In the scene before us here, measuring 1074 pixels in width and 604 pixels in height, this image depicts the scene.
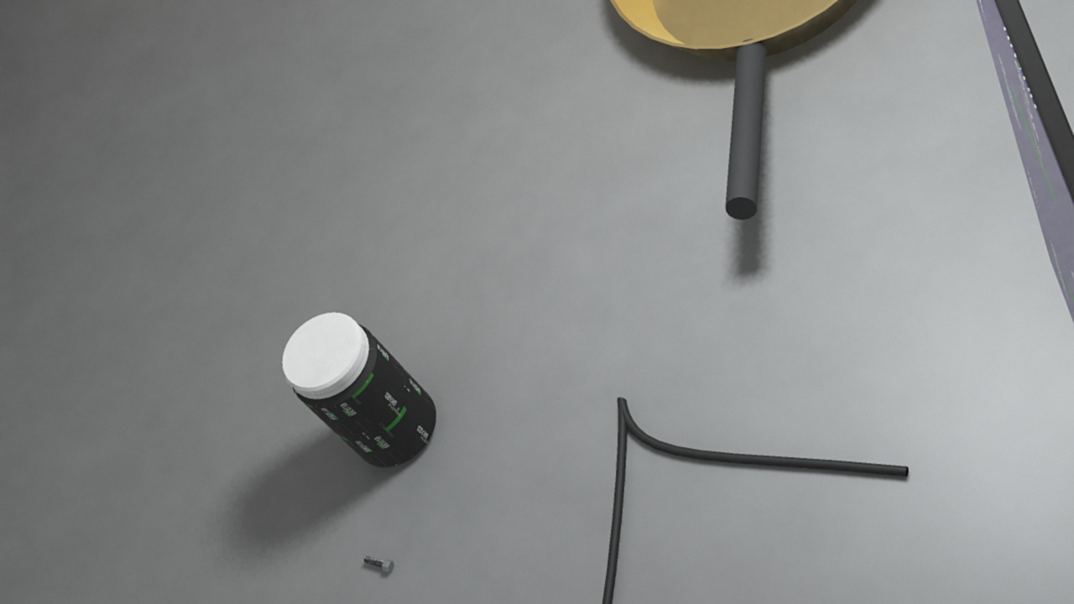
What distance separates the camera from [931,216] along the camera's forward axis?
3.789 ft

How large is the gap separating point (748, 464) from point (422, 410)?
0.25m

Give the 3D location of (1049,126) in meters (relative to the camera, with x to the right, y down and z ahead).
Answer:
(0.188, -0.065, 0.611)

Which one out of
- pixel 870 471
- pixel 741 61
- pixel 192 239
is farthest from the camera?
pixel 192 239

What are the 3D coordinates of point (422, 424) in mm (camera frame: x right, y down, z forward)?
(-83, 89, 1208)

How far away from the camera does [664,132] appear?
4.241 feet

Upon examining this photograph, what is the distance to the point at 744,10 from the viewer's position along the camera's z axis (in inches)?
51.99

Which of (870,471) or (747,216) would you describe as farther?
(747,216)

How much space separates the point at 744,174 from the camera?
1149 millimetres

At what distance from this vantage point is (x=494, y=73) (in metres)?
1.40

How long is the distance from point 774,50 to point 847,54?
0.06m

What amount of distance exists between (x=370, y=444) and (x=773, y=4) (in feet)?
1.54

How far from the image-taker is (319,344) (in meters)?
1.15

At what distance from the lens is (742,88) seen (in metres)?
1.21

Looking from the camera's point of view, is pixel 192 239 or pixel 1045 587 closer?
pixel 1045 587

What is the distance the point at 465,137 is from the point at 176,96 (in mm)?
334

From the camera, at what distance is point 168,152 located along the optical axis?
1.52 meters
